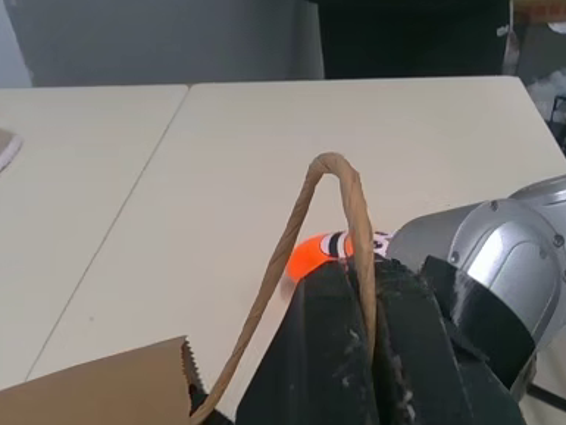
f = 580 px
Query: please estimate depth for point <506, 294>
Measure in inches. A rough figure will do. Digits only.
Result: 7
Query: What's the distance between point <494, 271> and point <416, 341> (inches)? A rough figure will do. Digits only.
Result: 5
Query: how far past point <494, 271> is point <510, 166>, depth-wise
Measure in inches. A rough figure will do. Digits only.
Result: 12
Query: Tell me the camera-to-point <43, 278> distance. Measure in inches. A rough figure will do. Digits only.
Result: 17
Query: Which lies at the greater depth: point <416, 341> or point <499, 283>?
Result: point <499, 283>
